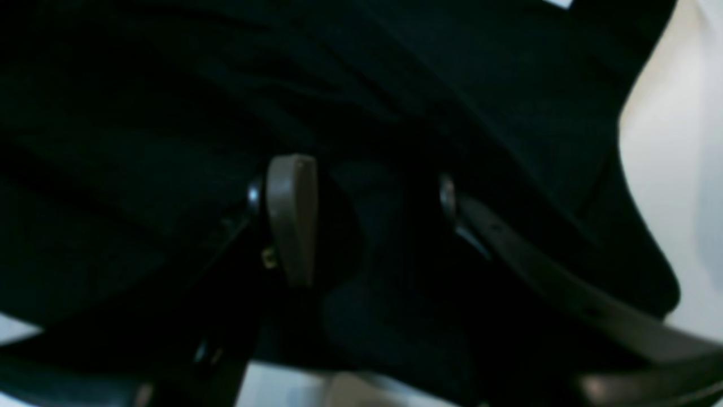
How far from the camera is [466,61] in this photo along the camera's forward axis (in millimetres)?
128

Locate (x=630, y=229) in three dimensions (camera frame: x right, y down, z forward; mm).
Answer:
(102, 10, 117)

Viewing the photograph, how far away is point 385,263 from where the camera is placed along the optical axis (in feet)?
0.362

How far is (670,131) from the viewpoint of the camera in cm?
12.9

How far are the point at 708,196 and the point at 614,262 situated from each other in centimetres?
6.3

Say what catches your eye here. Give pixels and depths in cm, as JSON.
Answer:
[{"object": "shirt", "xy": [169, 113], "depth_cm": 11.9}]

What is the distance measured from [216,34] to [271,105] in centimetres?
3.7

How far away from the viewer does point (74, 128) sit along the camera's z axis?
115 millimetres

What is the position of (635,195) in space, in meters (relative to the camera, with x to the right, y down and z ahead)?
(0.115, -0.004, 0.130)

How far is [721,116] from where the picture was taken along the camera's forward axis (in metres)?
0.129

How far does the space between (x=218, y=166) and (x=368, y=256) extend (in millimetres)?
66

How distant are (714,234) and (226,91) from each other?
21.6 cm

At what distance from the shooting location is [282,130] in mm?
118

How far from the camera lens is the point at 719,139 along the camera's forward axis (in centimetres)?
13.0

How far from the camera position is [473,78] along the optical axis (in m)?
0.128
